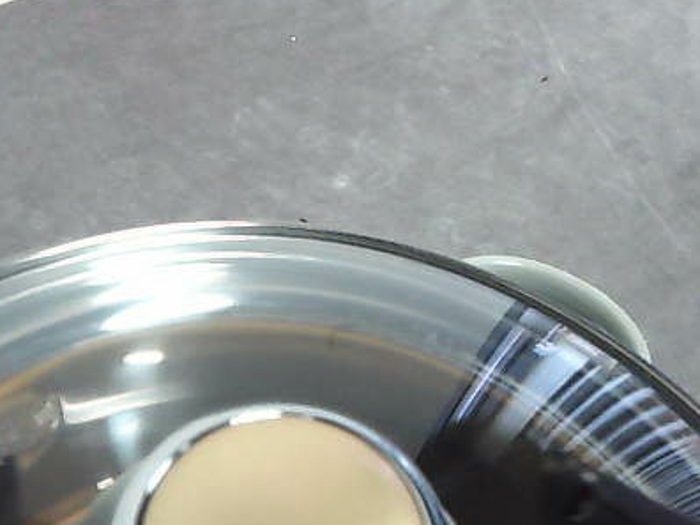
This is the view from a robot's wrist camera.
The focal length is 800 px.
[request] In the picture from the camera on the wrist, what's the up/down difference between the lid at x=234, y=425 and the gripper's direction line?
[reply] Up 0.6 inches
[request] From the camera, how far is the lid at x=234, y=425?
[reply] 4.7 inches
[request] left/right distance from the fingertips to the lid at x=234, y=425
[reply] Left 0.3 inches
